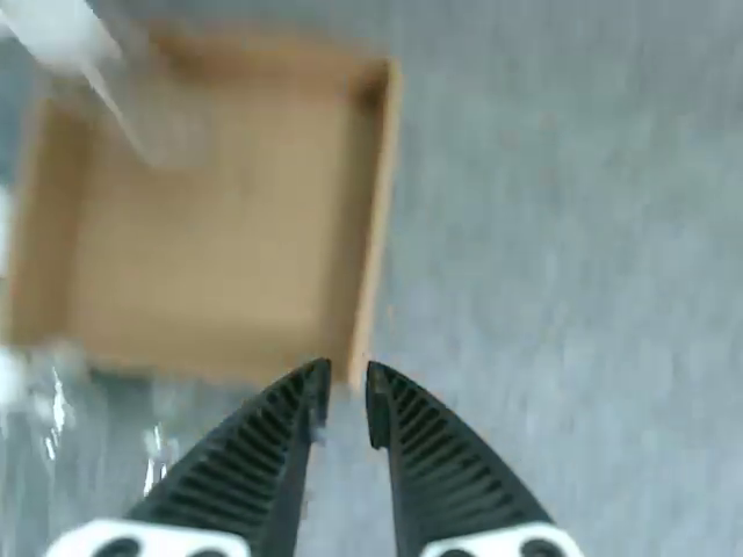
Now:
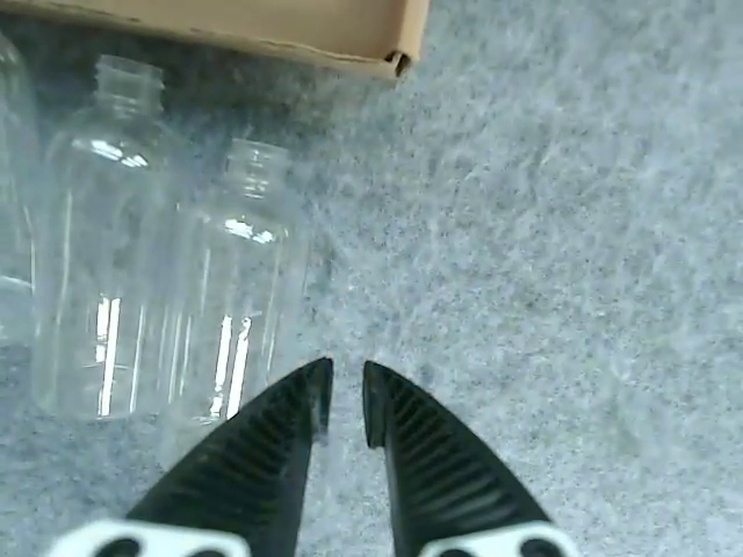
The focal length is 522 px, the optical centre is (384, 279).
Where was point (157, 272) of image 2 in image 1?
hidden
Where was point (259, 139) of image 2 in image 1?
hidden
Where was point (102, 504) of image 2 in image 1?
out of view
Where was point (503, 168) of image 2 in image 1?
hidden
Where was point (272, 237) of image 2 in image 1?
hidden
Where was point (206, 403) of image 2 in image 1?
out of view
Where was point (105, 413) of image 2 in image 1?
out of view
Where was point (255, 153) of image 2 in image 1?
hidden
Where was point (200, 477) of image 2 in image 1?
on the gripper
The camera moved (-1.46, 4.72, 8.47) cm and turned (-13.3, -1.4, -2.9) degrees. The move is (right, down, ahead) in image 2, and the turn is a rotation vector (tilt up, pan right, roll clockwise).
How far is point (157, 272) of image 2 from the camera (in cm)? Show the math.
Match in image 1: hidden, so can't triangulate
Depth by eye ≈ 19.0 cm
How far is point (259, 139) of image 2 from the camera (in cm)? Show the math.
Match in image 1: hidden, so can't triangulate
Depth by eye ≈ 18.1 cm
